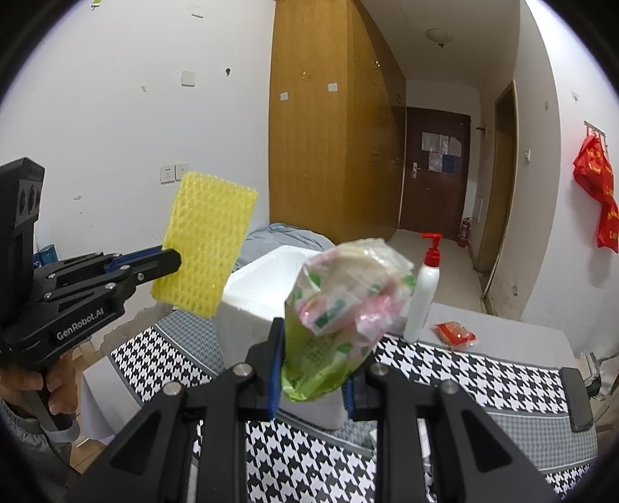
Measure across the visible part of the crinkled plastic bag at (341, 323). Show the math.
Real size ~ 3.4 cm
Opposite edges: (294, 284), (373, 349)
Apparent size = sqrt((373 - 294)**2 + (349 - 284)**2) = 102 px
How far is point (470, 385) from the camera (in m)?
0.281
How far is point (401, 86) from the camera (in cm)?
245.8
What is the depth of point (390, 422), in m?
0.051
